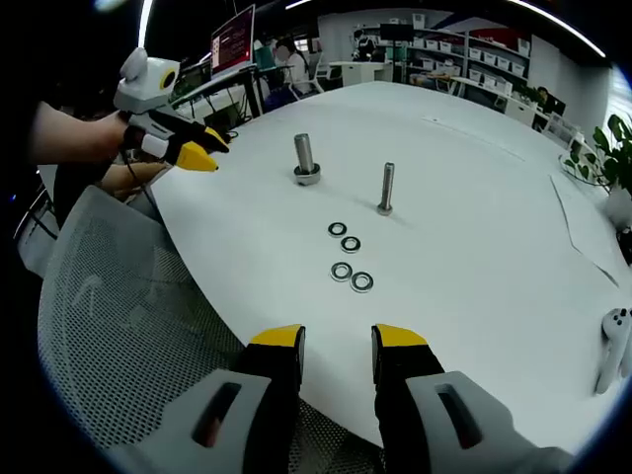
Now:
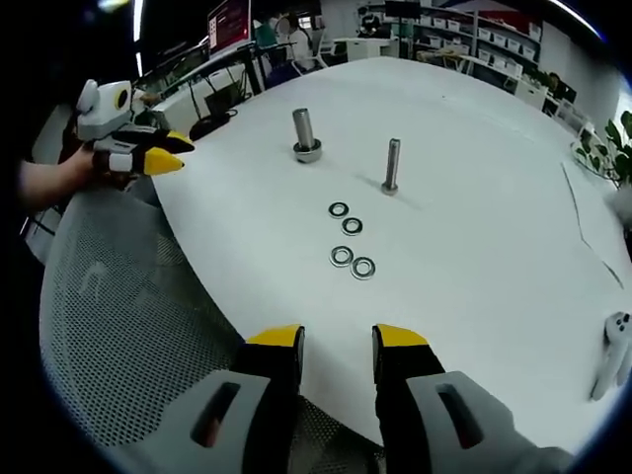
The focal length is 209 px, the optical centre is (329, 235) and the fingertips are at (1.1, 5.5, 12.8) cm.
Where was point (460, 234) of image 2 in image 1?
[452, 249]
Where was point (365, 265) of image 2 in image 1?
[363, 279]
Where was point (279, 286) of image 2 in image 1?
[281, 299]
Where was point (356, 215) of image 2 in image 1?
[354, 234]
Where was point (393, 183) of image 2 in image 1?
[388, 204]
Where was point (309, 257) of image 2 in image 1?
[309, 273]
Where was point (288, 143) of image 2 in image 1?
[289, 167]
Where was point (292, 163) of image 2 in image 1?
[292, 186]
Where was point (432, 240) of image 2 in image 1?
[425, 255]
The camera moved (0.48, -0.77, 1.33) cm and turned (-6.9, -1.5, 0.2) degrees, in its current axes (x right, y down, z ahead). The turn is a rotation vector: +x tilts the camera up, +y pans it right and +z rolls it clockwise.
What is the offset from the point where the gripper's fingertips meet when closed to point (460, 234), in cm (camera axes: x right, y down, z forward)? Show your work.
Same point in image 1: (452, 249)
Lens distortion: too large to triangulate
Depth by eye ~ 17.1 cm
Right of the camera ~ 12.5 cm
Down from the camera ~ -0.1 cm
From the fingertips = (right, down, depth) - fingertips = (12.5, -0.1, 17.1) - (1.1, 5.5, 12.8) = (11.4, -5.6, 4.3) cm
Is that point where the fingertips would close? no
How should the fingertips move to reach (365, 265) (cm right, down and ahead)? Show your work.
Same point in image 1: (363, 279)
Lens distortion: too large to triangulate
Depth by eye ~ 16.8 cm
Right of the camera = (x - centre x) * depth / focal length = (365 - 329) * 16.8 / 209 = 2.9 cm
Down from the camera = (y - centre y) * depth / focal length = (265 - 235) * 16.8 / 209 = 2.4 cm
From the fingertips = (right, down, depth) - fingertips = (2.9, 2.4, 16.8) - (1.1, 5.5, 12.8) = (1.8, -3.1, 4.0) cm
Is that point where the fingertips would close? no
